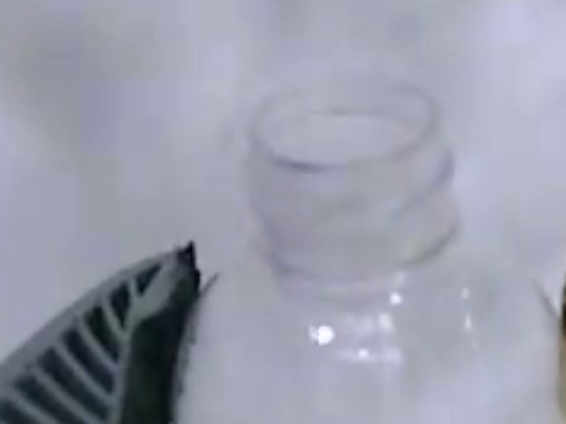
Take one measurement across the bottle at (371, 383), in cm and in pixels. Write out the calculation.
True span ~ 4.2 cm
Edges: (181, 383), (555, 383)
Span in the image = 555 - 181 = 374 px
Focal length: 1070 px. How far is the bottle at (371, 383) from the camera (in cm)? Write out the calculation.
Distance = focal length * true span / span in the image = 1070 * 4.2 / 374 = 12.0 cm
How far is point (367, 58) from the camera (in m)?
0.136
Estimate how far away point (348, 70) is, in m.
0.136
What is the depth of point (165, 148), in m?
0.141
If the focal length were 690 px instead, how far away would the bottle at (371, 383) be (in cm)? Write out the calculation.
Distance = focal length * true span / span in the image = 690 * 4.2 / 374 = 7.7 cm
